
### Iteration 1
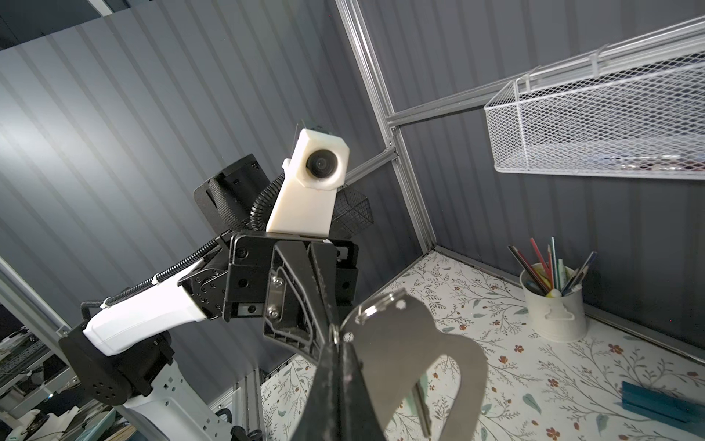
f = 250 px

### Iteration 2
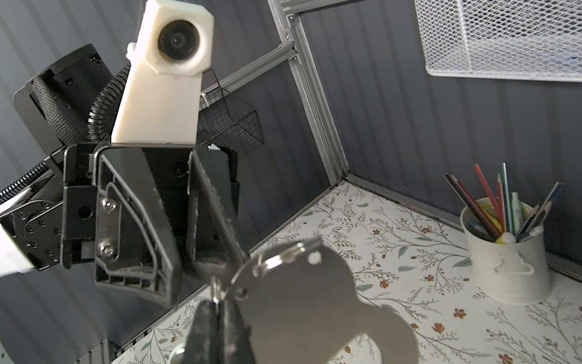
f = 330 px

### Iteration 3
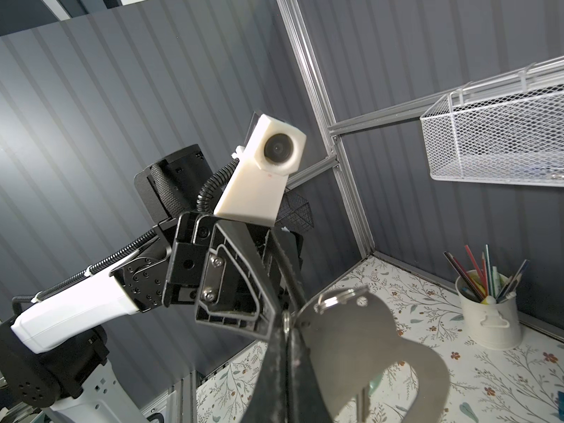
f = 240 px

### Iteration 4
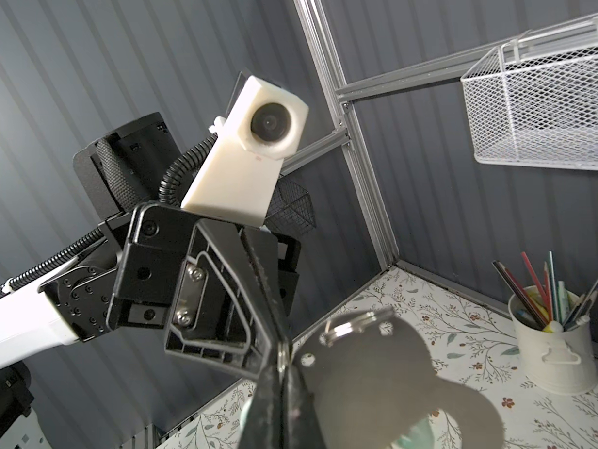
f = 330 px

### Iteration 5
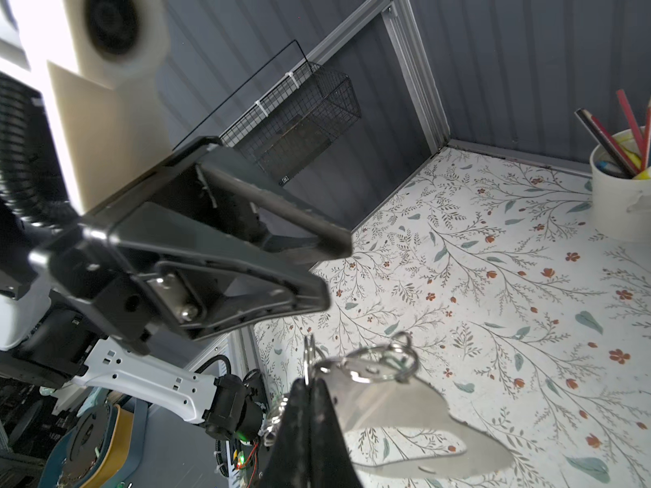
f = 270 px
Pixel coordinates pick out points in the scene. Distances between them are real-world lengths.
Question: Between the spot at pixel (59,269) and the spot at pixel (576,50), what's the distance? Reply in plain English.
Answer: That's roughly 65 centimetres.

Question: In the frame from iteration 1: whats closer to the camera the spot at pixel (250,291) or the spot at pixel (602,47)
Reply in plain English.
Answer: the spot at pixel (250,291)

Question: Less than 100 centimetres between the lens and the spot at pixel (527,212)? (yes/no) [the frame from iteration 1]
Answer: yes

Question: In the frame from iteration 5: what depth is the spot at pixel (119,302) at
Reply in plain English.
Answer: Looks like 11 centimetres.

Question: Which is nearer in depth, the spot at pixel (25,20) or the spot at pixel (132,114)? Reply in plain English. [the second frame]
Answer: The spot at pixel (132,114) is closer to the camera.

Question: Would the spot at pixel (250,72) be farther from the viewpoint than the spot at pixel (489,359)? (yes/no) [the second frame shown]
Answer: yes

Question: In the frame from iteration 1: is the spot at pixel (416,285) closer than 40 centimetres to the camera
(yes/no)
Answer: no

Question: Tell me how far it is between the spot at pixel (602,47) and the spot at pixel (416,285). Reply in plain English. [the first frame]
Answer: It comes to 64 centimetres.

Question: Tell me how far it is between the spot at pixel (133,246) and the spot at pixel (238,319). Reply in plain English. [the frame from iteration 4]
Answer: About 6 centimetres apart.

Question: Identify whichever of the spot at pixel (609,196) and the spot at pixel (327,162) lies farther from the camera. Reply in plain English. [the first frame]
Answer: That would be the spot at pixel (609,196).

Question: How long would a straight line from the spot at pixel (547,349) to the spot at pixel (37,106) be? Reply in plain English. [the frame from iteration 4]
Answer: My estimate is 91 centimetres.

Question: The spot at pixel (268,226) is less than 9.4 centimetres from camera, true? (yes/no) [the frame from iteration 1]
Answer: no

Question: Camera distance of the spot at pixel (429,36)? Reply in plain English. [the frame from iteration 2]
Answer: It's roughly 45 centimetres from the lens.

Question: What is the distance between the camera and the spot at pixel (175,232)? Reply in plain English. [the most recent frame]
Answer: Estimated at 10 centimetres.

